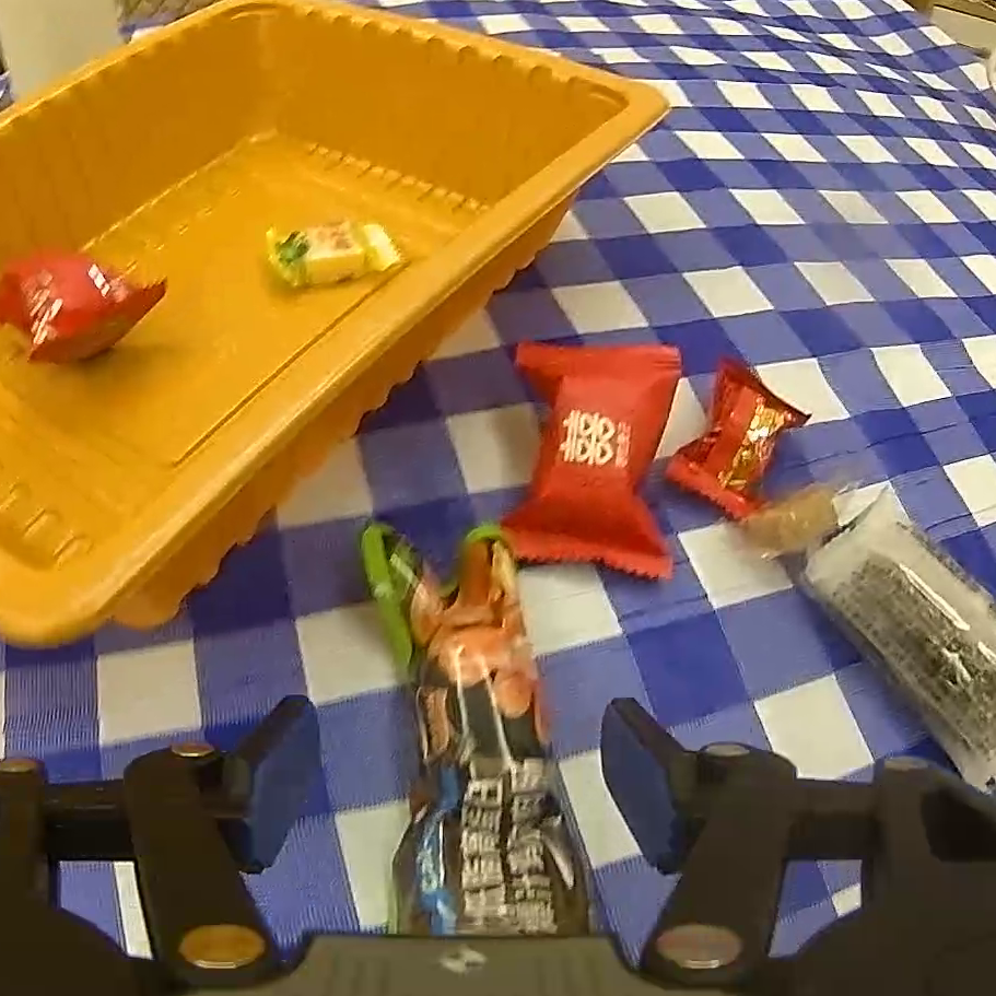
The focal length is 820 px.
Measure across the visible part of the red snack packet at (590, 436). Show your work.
Physical span ~ 6.1 cm
Edge pixels: (586, 560), (594, 348)
Apparent span = sqrt((594 - 586)**2 + (560 - 348)**2) = 212 px
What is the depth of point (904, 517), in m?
0.215
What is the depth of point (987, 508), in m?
0.240
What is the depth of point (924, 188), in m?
0.367
